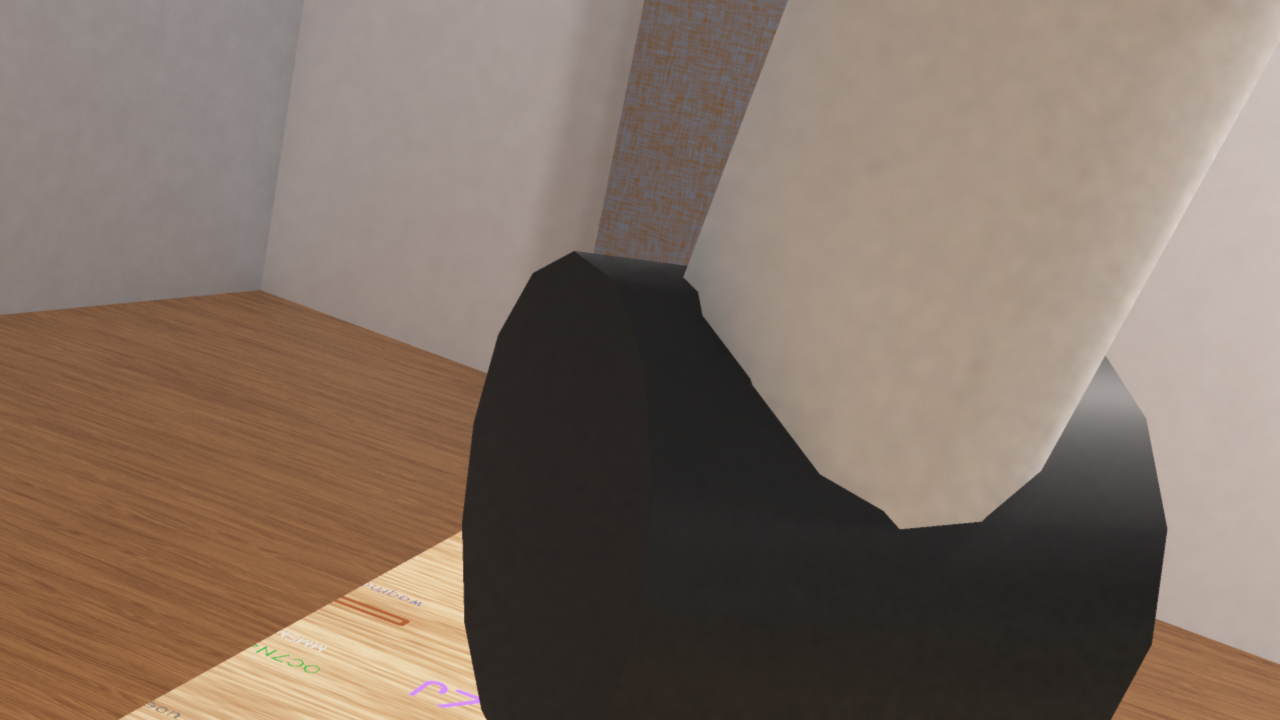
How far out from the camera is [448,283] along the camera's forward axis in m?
4.22

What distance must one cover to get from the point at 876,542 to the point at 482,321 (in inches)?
155.05

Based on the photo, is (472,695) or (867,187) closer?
(867,187)

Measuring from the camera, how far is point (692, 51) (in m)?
3.50

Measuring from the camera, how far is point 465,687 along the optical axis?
0.64 metres

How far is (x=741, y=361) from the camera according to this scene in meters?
0.27

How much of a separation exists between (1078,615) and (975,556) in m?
0.03

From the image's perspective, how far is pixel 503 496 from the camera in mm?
316

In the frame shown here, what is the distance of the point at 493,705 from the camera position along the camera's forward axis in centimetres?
31.0

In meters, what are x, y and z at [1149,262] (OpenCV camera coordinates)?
(0.085, -0.016, 0.260)

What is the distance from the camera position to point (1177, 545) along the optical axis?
131.02 inches

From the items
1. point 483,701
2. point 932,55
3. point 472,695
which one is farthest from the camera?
point 472,695

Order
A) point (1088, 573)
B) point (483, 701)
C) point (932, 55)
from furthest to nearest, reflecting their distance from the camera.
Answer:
1. point (483, 701)
2. point (1088, 573)
3. point (932, 55)

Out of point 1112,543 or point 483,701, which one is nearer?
point 1112,543

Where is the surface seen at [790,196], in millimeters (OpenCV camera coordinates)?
(25, -27, 254)

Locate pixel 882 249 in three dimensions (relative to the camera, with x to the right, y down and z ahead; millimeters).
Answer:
(38, -18, 246)

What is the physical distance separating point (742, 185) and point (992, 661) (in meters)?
0.10

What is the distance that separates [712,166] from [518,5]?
0.83 meters

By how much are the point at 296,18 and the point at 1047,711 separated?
432.0cm

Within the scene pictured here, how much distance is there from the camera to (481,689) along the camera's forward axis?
317 mm

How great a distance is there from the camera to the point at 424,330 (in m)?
4.28

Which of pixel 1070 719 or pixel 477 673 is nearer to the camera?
pixel 1070 719

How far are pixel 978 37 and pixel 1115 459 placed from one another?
0.10 m
